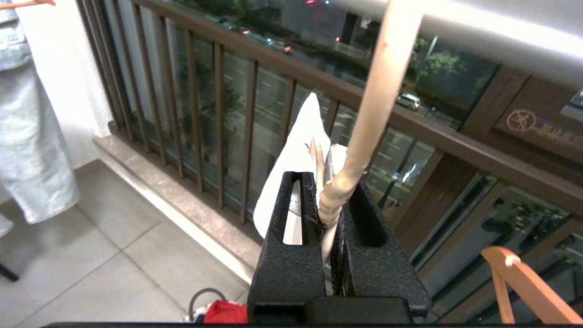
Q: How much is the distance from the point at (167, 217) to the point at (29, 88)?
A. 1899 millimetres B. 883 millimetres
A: B
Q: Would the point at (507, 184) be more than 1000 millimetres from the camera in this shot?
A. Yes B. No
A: B
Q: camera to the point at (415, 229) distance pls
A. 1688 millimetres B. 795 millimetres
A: B
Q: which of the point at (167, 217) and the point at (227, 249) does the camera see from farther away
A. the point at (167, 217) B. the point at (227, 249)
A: A
